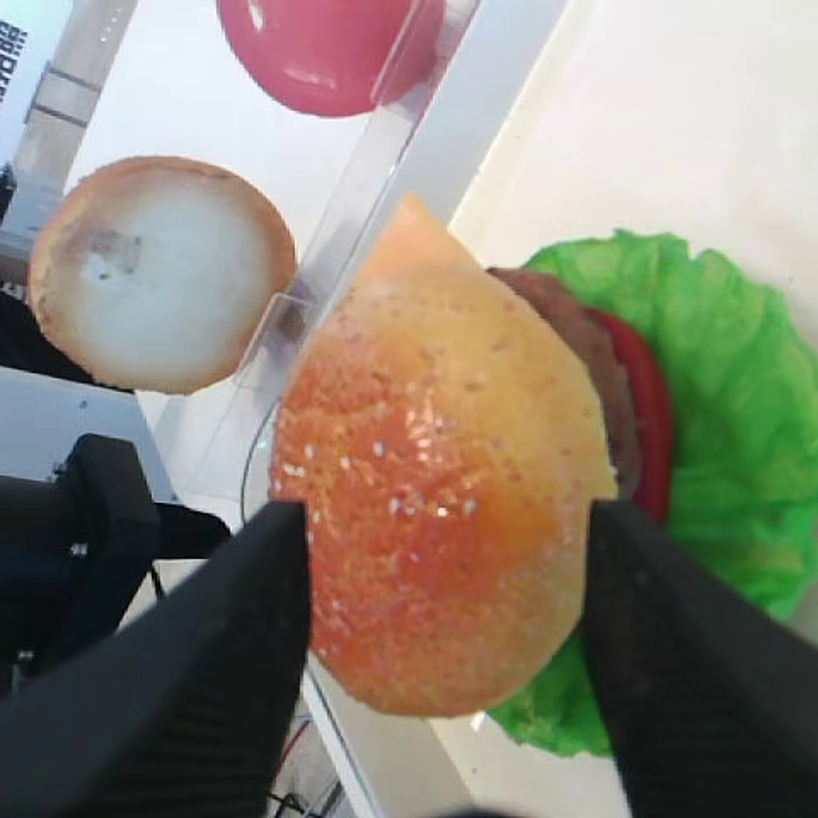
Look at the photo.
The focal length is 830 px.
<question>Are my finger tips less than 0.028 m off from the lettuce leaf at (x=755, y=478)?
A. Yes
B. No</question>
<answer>B</answer>
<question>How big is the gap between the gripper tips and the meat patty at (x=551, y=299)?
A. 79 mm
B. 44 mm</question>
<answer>A</answer>
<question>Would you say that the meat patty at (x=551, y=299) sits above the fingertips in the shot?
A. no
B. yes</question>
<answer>B</answer>
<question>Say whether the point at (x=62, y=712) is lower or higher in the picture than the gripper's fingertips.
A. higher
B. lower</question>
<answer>B</answer>
